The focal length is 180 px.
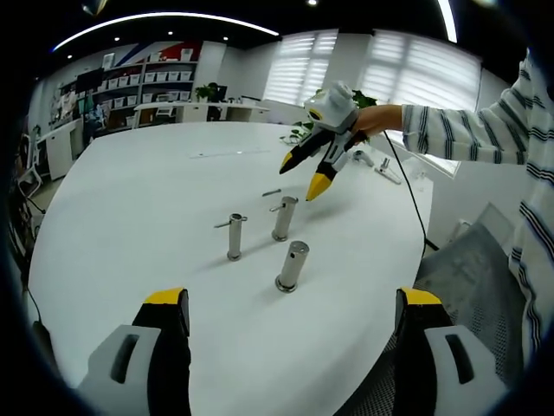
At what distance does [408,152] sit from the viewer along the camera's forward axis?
75.01 inches

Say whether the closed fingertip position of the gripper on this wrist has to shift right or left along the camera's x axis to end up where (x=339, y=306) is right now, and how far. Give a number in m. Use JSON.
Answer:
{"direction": "right", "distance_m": 0.057}

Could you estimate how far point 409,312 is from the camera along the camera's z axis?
2.75 inches

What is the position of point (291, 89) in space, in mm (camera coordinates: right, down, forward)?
(32, -2451, 3109)

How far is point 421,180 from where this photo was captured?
1.178 m

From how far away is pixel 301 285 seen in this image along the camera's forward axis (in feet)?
0.700

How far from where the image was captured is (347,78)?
222.7 cm

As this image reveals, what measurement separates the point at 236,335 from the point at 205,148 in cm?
55.0

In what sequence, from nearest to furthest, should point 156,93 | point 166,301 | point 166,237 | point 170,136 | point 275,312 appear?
1. point 166,301
2. point 275,312
3. point 166,237
4. point 170,136
5. point 156,93

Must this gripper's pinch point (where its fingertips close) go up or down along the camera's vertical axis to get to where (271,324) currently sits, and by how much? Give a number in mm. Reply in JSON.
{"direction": "down", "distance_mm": 56}

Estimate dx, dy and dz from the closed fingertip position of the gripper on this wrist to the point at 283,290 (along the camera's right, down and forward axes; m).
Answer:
(-0.011, 0.032, 0.084)

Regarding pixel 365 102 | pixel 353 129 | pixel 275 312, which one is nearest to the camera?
pixel 275 312

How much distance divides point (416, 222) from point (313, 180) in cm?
41.4

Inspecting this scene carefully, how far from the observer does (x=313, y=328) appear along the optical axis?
0.167 m

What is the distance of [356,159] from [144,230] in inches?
38.13

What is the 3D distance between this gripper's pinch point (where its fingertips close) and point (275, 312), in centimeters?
7.9

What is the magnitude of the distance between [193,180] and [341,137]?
0.304 metres

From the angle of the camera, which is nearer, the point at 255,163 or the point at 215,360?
the point at 215,360

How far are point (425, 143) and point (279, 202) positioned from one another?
0.309 meters

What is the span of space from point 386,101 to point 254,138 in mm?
2227

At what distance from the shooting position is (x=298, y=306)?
188 mm

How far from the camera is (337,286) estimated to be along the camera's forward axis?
222mm

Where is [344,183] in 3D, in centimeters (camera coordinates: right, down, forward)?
(17.0, -8.9, 55.3)

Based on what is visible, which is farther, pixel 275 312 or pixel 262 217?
pixel 262 217

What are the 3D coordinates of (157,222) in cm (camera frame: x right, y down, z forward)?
(-20.1, 1.6, 22.9)

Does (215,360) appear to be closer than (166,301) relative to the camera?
No

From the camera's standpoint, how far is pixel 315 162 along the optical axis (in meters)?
0.660
